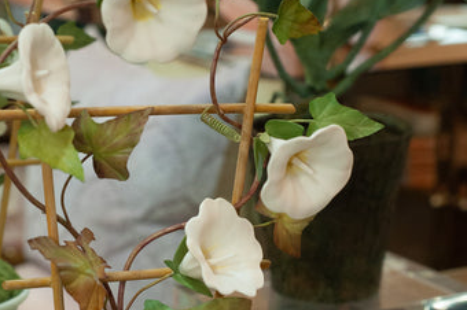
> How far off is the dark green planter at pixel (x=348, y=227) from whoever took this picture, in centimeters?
118.8 centimeters or so.
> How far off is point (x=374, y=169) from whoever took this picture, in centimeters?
118.4 centimeters or so.
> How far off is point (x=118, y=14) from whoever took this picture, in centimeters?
75.4 centimeters or so.
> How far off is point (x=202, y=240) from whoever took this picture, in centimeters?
76.9 centimeters or so.
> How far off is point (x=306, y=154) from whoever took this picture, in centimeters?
78.1 centimeters or so.
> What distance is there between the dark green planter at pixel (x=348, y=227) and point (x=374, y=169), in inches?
My estimate is 1.8 inches.
